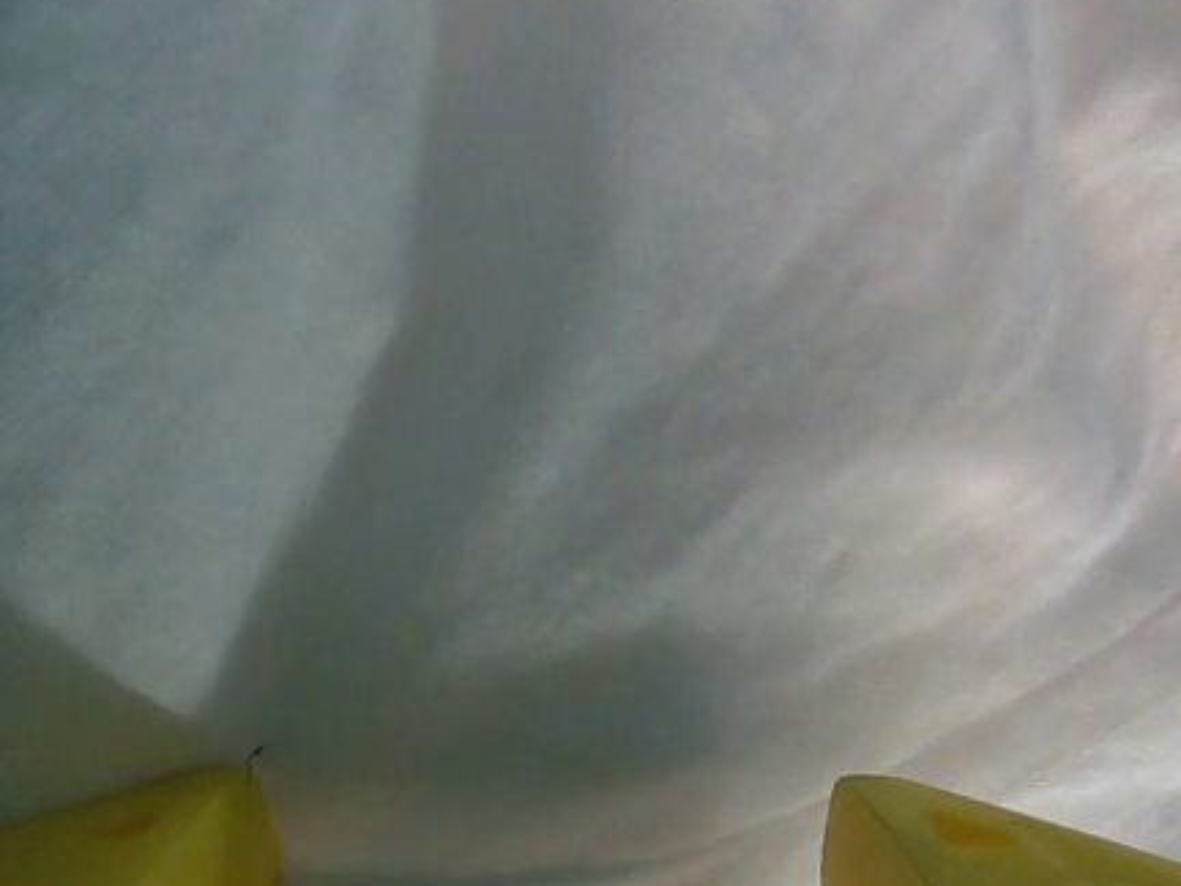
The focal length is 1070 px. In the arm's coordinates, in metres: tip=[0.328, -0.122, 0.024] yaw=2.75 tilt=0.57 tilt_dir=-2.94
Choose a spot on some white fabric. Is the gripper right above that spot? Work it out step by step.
White fabric: at (600, 318)
Going straight down, the gripper lands at: (499, 790)
Error right in the picture ≈ 0.012 m
Error up in the picture ≈ 0.044 m
Picture right, in the arm's axes = (cos(yaw), sin(yaw)) = (cos(2.75), sin(2.75)) = (-0.924, 0.382)
Picture up, in the arm's axes = (-sin(yaw), cos(yaw)) = (-0.382, -0.924)
Move = error right × picture right + error up × picture up = 0.012 × (-0.924, 0.382) + 0.044 × (-0.382, -0.924) = (-0.028, -0.036) m
Target = tip + move = (0.328, -0.122) + (-0.028, -0.036) = (0.300, -0.158) m
Distance to move = √((-0.028)² + (-0.036)²) = 0.046 m
Lined up (within 0.02 m)? 0.046 ≥ 0.02, so no
